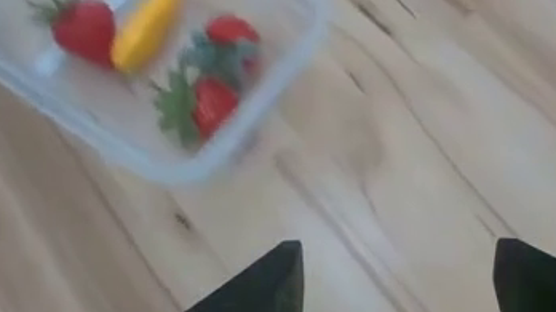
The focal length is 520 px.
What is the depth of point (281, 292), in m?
0.082
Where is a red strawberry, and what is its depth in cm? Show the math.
Pixel: (216, 96)
Edges: (194, 119), (228, 85)
Apparent span = sqrt((228 - 194)^2 + (119 - 85)^2) = 48 px
Actual span ≈ 2.4 cm
Depth = focal length * actual span / apparent span = 520 * 2.4 / 48 = 26.0 cm
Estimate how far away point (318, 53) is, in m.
0.296
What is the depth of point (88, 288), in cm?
24.2
